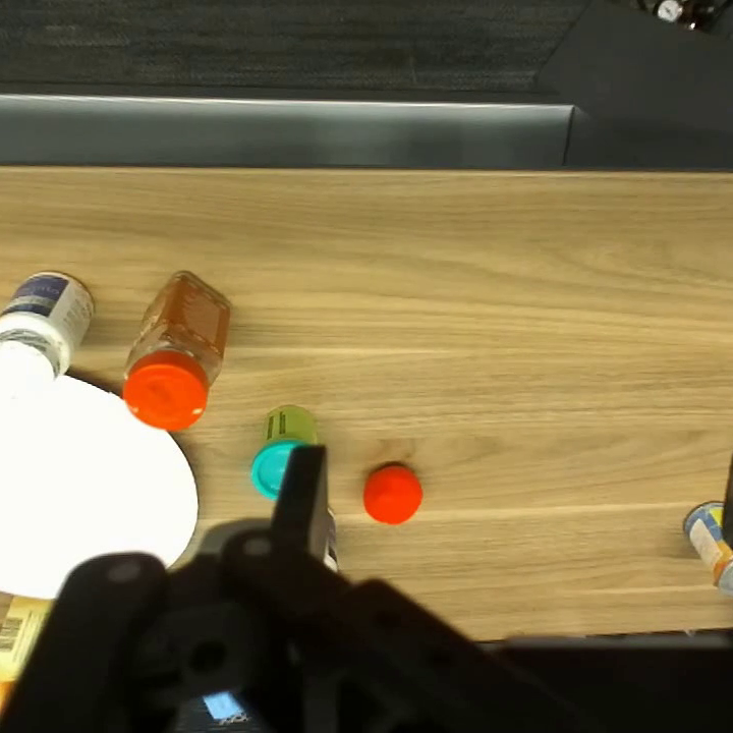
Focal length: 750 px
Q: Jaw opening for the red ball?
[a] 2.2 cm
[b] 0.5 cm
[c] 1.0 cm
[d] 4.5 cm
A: [d] 4.5 cm
